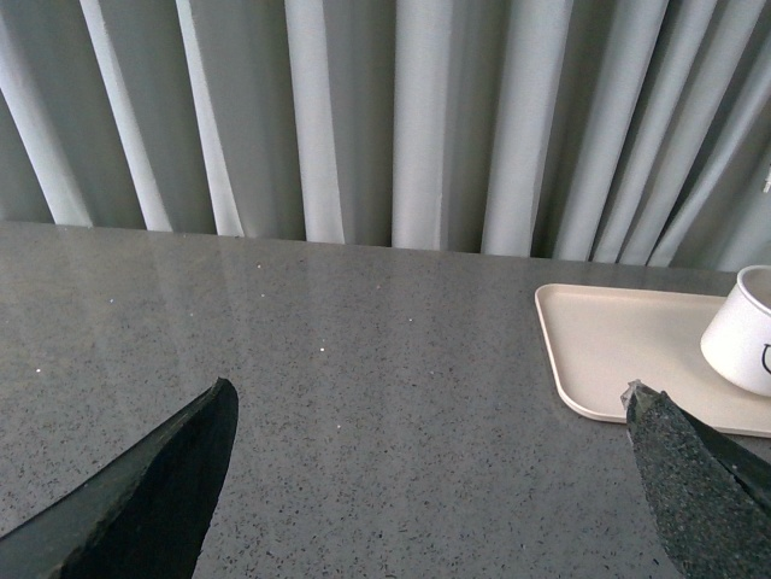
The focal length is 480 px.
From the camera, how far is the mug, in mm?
Roughly 422 mm.

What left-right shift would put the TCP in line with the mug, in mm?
Right: 305 mm.

